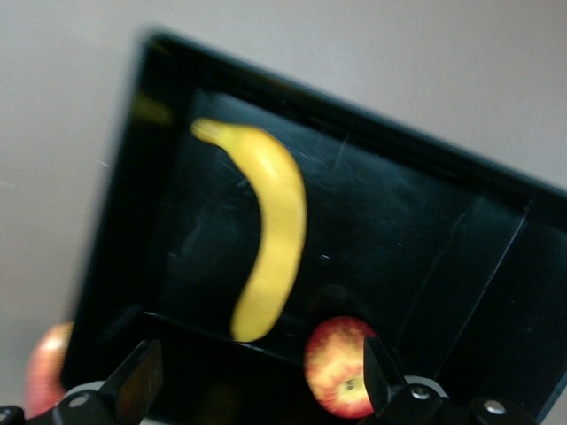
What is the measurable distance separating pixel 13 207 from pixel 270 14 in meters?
0.278

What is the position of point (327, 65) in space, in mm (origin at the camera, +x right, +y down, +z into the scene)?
(33, -120, 274)

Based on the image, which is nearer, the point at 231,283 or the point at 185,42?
the point at 185,42

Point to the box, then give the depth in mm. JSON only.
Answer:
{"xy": [462, 187], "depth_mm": 293}

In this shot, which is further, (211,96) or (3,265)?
(3,265)

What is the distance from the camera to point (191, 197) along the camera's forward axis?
0.299 meters

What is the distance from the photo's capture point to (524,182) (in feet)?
0.670

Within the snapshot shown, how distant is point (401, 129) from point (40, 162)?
296 millimetres

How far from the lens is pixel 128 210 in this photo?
0.774 feet

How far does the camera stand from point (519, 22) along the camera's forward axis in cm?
26.4

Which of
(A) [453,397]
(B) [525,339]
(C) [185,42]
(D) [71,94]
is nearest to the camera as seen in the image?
(C) [185,42]

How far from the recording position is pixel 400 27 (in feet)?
0.873

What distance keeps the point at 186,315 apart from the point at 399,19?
31.4cm

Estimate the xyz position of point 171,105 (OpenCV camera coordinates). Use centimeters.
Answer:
(-8.2, -7.9, 24.5)

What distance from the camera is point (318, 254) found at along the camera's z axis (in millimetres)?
310

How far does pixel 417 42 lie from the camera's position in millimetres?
268

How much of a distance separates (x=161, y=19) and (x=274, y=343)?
0.298 metres

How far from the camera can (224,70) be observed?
0.699ft
